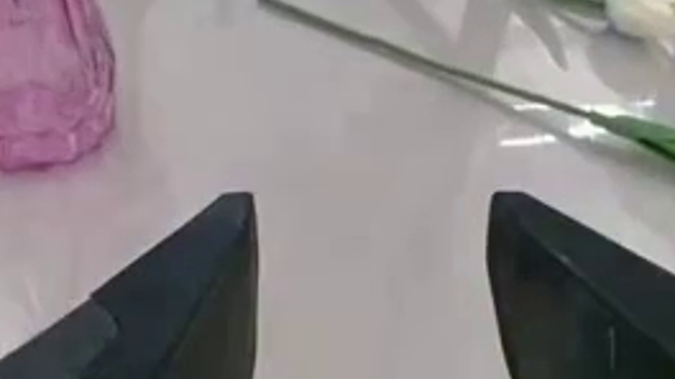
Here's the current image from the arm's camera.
How far is pixel (26, 39) from where the picture was taken?
=> 29.1 cm.
Does pixel (37, 142) appear closer to the camera than pixel (14, 311) in this picture?
=> No.
Estimate the camera's range to pixel (550, 290).
=> 8.8 cm.
Who is nearer to the camera, pixel (382, 341) or pixel (566, 352)?
=> Pixel (566, 352).
For this image, determine the depth of pixel (407, 341).
=> 28.0 cm.
Estimate the true distance between pixel (407, 341) and pixel (14, 311).
=> 12.7 cm.
distance pixel (566, 352) and pixel (37, 142)
=> 26.7 cm.
Tell me the distance between pixel (382, 341) and pixel (26, 39).
=> 16.4 cm.
